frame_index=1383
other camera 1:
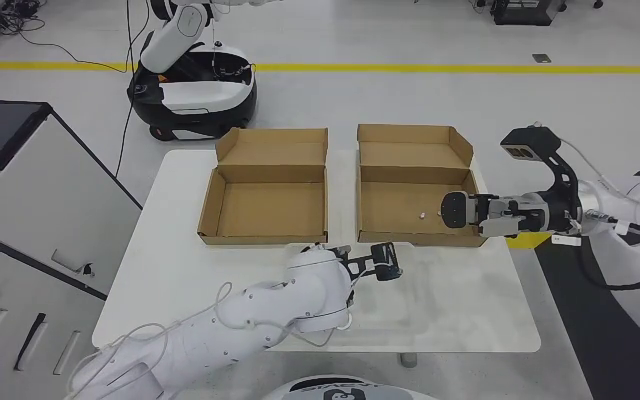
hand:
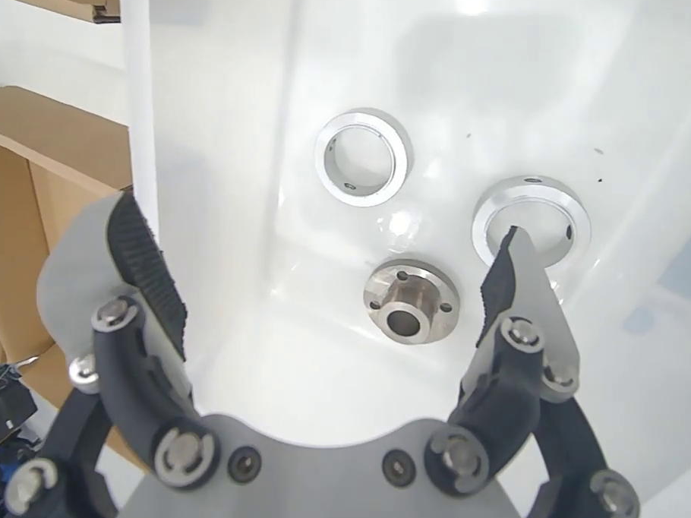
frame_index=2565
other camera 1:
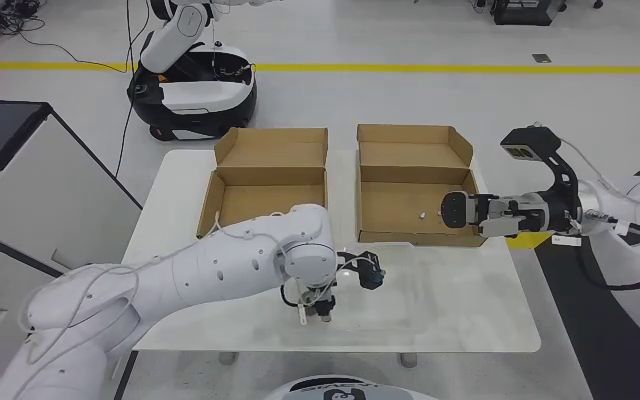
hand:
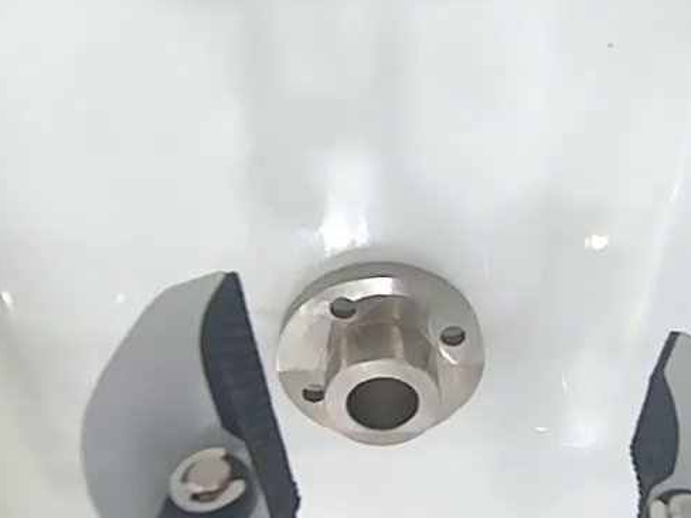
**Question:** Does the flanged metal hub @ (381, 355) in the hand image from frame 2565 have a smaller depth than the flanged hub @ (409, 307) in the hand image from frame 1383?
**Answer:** Yes.

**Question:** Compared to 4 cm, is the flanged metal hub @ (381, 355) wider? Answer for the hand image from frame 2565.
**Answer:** Yes.

